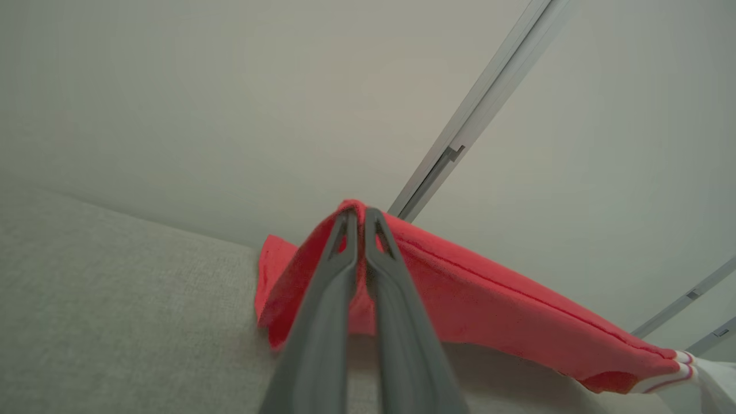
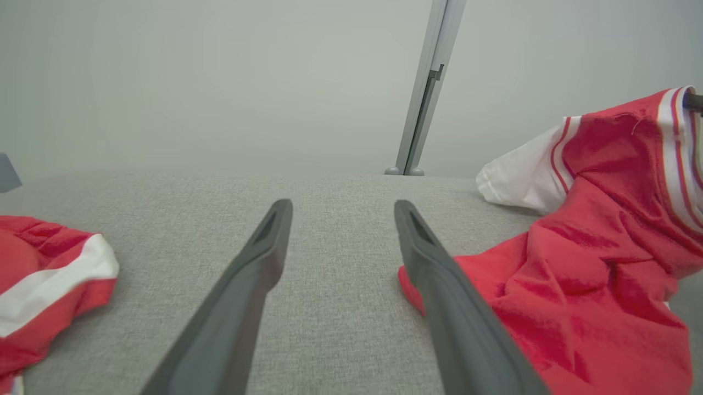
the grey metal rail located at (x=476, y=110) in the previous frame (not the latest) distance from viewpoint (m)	0.493
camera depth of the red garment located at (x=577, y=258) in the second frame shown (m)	0.202
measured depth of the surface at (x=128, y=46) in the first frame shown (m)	0.378
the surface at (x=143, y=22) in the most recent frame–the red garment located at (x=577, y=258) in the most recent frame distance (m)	0.745
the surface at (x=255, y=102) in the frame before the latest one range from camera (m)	0.439
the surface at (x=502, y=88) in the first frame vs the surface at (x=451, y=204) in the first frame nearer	surface at (x=502, y=88) in the first frame
